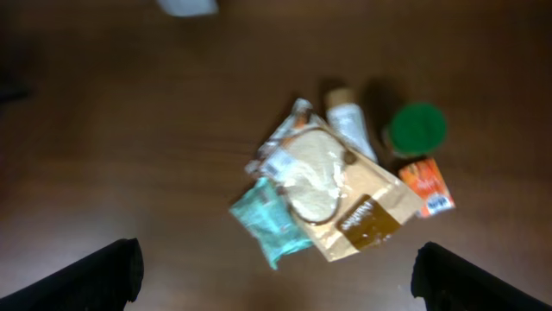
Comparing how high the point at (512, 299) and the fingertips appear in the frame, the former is lower.
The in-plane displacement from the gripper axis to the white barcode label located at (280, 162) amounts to 0.9 cm to the right and 12.8 cm down.
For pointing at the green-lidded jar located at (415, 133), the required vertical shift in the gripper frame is down.
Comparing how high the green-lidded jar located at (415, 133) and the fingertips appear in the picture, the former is higher.
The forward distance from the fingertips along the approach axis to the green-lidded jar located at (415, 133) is 27.3 cm.
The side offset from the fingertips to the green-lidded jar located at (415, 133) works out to 18.3 cm to the right.
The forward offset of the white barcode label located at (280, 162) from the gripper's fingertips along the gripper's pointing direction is 33.3 cm.
